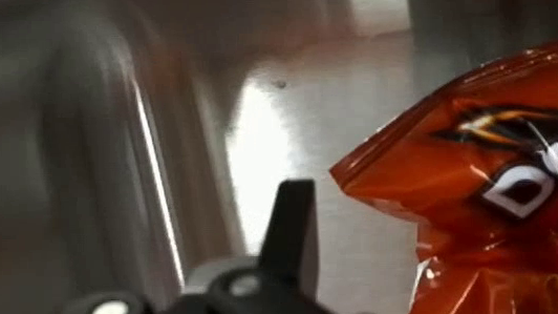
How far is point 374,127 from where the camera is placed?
10.70 inches

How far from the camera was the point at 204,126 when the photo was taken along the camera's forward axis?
0.285m

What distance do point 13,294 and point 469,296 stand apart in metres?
0.140

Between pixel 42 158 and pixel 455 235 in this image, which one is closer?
pixel 455 235

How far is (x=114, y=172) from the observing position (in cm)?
27.9

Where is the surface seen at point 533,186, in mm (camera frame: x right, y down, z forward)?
(71, 8, 207)

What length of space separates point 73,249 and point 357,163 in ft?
0.360

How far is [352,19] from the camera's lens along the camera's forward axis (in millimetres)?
265

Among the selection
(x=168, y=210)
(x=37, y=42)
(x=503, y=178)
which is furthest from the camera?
(x=168, y=210)

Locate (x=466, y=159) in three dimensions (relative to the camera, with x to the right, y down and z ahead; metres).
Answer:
(0.053, 0.001, 0.212)

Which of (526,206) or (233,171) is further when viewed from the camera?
(233,171)

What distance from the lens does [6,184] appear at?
25.1 centimetres

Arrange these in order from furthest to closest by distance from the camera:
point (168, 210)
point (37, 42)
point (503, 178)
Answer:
point (168, 210) → point (37, 42) → point (503, 178)

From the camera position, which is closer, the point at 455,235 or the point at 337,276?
the point at 455,235

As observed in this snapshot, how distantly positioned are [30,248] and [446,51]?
0.150m

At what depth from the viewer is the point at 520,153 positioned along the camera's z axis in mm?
207

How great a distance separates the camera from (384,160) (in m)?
0.217

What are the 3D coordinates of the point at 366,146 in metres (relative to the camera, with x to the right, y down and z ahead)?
(0.025, -0.003, 0.219)

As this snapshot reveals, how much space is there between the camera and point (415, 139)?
0.217m

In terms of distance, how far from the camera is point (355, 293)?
28.6 centimetres

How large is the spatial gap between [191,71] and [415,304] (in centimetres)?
11.6

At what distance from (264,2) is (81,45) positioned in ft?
0.207

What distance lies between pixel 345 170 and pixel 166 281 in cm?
9.9
